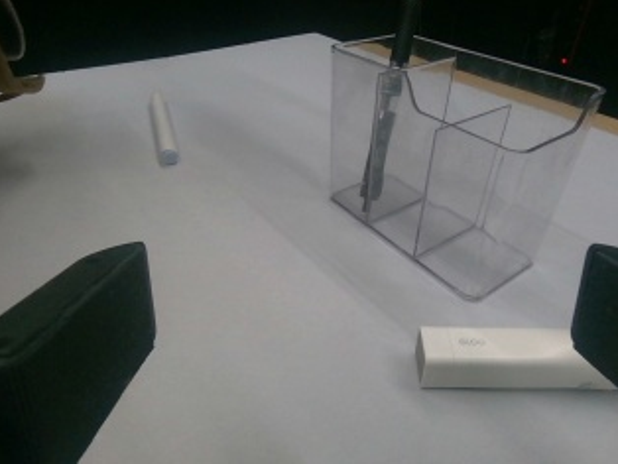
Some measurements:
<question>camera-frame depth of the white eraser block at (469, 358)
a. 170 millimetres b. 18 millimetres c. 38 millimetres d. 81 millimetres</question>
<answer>a</answer>
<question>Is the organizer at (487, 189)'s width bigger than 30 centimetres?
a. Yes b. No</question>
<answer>b</answer>
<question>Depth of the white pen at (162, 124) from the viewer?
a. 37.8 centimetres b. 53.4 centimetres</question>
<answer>a</answer>
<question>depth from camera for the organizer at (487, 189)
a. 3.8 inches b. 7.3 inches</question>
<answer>b</answer>
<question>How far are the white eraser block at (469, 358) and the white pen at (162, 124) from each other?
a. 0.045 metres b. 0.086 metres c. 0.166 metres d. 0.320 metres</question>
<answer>d</answer>
